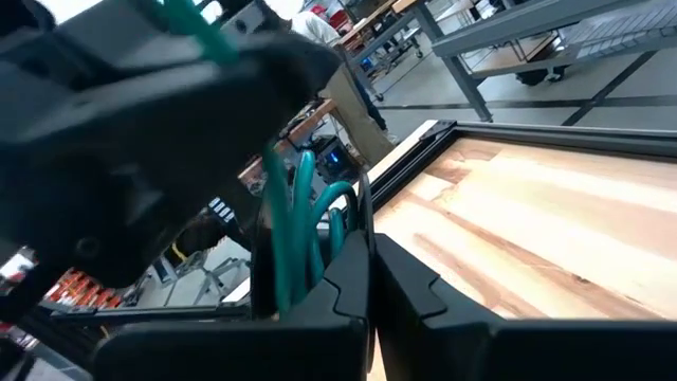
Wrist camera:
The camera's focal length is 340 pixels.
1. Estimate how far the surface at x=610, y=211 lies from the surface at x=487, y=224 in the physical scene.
roughly 12.4cm
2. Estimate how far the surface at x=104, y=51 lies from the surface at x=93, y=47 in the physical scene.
roughly 0.3cm
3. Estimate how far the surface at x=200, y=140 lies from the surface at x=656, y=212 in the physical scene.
roughly 36.9cm
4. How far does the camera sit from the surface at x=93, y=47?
The camera is 9.0cm from the surface at x=93, y=47.
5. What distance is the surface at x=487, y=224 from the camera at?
40.8cm, roughly.
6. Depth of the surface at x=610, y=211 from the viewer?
Approximately 31.2cm.
